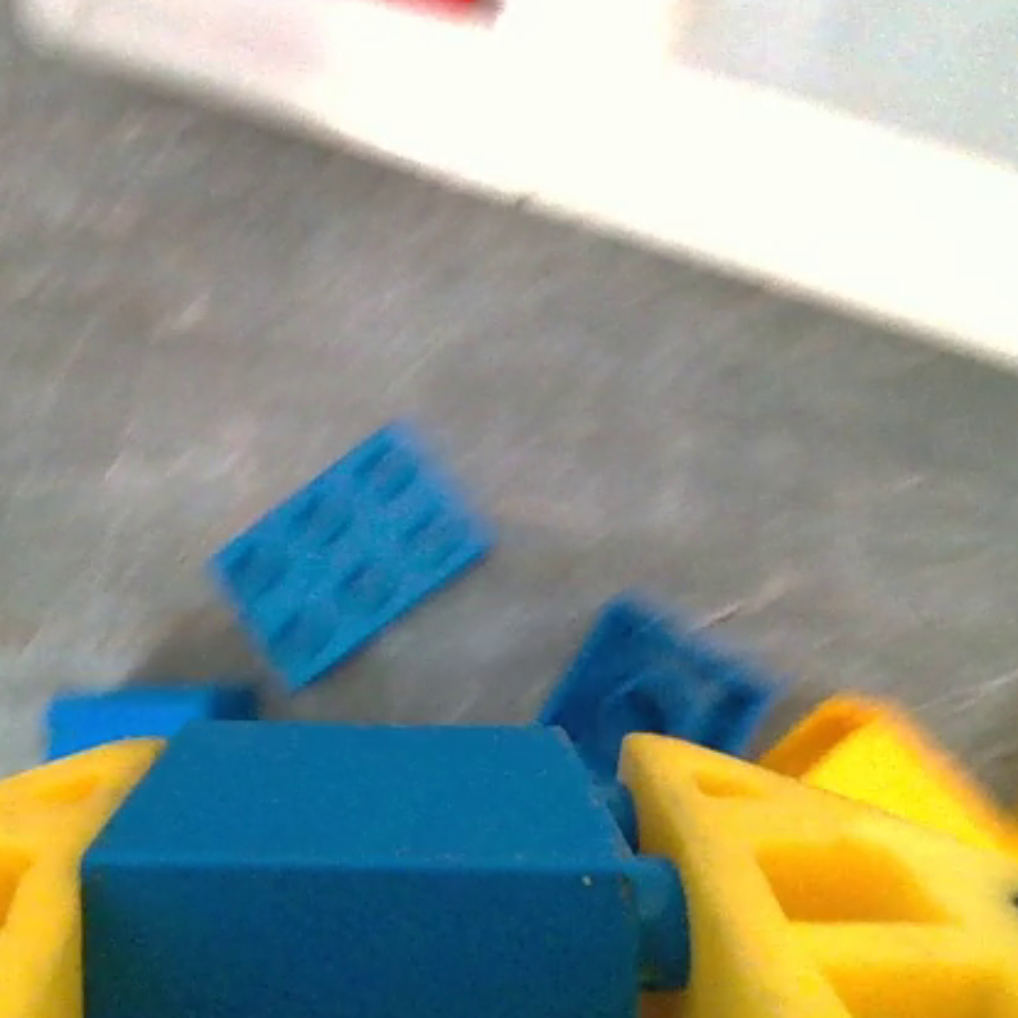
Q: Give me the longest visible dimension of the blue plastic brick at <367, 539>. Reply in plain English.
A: 4.8 centimetres.
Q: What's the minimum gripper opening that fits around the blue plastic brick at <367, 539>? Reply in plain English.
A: Roughly 3.1 centimetres.
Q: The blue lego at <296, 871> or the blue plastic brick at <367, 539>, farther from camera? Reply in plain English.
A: I think the blue plastic brick.
